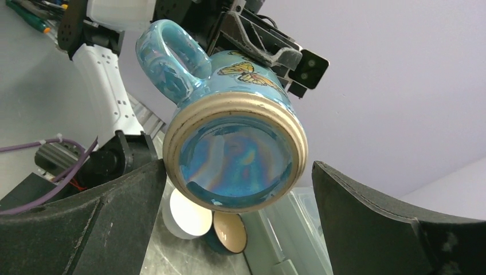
Operator: gap between jaw tips and the blue mug at (235, 151) (mm)? A rough figure will do.
Robot: ~11mm
